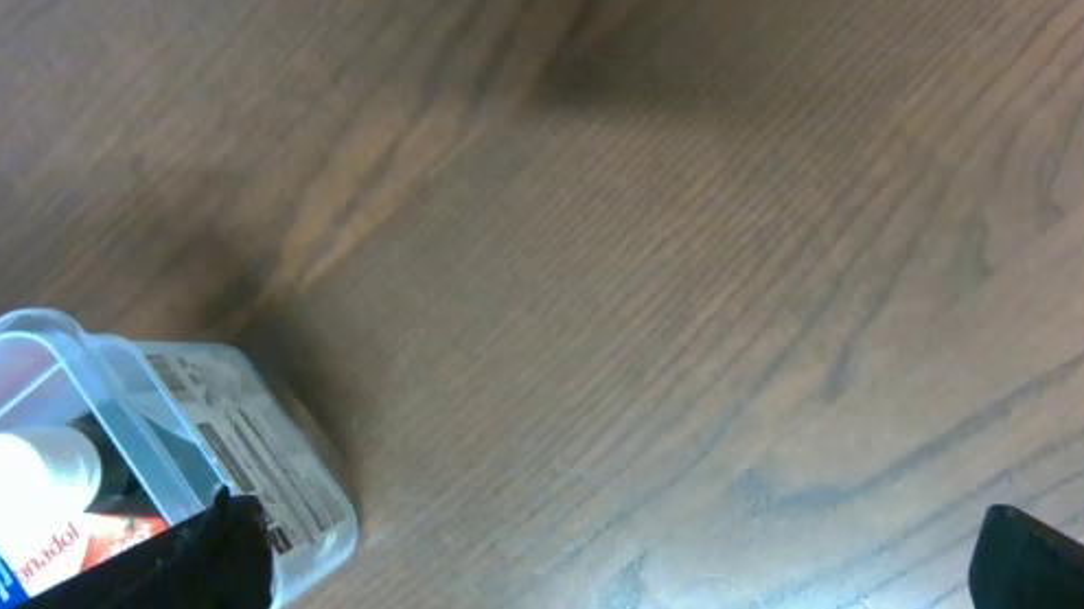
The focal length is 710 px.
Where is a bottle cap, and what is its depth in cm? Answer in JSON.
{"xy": [25, 476], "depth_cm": 19.8}
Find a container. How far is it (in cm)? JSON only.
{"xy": [191, 415], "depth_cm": 24.3}
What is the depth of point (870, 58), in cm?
28.4
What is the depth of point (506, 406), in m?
0.297
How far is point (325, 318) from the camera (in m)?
0.307
